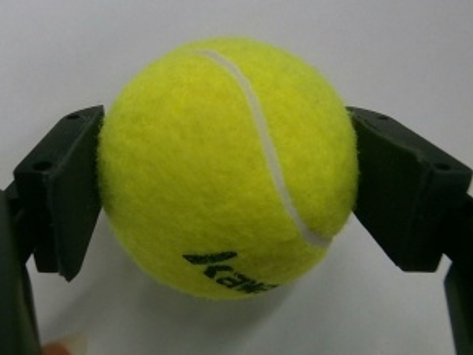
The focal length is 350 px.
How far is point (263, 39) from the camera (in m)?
0.162
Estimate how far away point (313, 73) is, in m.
0.072
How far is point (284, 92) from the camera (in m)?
0.063
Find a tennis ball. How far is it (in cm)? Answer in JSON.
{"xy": [226, 152], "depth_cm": 5.8}
